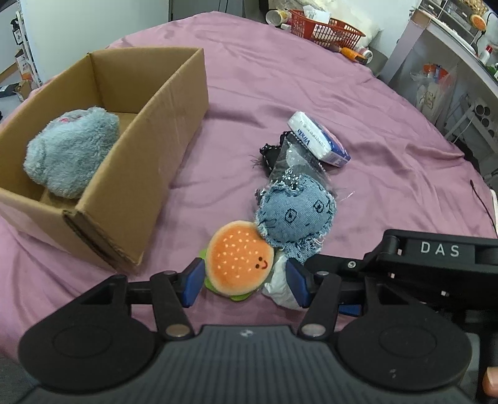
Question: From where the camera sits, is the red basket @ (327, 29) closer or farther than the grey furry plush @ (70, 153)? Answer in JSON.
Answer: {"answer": "farther"}

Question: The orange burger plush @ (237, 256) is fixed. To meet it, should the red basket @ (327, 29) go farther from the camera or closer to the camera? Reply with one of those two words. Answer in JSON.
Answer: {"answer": "closer"}

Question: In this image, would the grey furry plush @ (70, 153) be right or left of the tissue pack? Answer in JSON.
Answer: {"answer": "left"}

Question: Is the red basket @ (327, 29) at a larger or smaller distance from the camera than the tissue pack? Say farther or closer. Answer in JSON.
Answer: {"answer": "farther"}

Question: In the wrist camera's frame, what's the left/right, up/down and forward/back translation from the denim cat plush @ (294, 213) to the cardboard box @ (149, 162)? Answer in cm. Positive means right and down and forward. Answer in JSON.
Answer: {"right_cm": -9.6, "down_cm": -3.4, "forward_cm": -1.6}

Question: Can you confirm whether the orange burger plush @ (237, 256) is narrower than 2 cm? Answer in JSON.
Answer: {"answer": false}

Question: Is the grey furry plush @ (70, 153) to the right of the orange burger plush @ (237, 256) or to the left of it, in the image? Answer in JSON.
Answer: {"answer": "left"}

